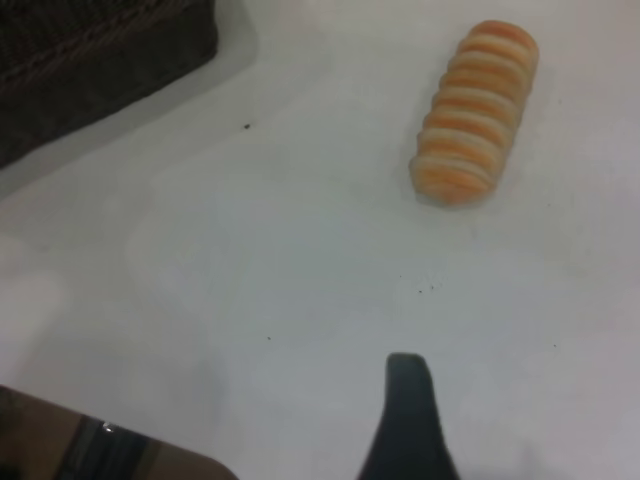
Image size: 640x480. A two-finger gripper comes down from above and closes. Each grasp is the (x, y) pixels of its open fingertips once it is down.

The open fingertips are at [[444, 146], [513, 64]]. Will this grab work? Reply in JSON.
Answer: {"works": false, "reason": "too_narrow"}

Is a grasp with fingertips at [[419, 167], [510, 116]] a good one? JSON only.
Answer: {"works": false, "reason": "too_narrow"}

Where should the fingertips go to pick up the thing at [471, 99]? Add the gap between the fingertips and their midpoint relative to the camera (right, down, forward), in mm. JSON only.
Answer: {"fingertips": [[417, 105], [531, 135]], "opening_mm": 86, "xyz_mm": [117, -93, 453]}

